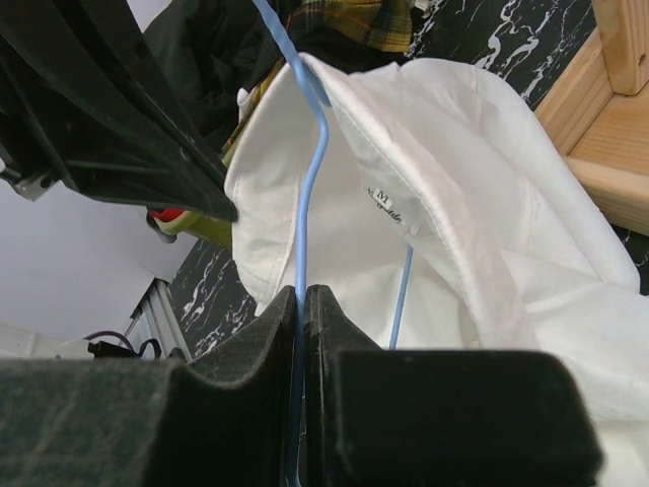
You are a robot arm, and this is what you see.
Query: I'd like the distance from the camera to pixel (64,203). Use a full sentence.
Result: In camera coordinates, pixel (64,203) has a depth of 66.3 centimetres.
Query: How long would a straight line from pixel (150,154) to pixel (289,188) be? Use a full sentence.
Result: Measured point to point, pixel (150,154) and pixel (289,188) are 6.5 centimetres apart.
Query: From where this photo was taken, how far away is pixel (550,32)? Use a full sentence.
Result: The distance between the lens and pixel (550,32) is 38.5 centimetres.
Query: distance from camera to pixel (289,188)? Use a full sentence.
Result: The estimated depth of pixel (289,188) from the camera is 19.6 centimetres.
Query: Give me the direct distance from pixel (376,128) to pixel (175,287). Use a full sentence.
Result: The 3D distance between pixel (376,128) and pixel (175,287) comes to 66.1 centimetres.
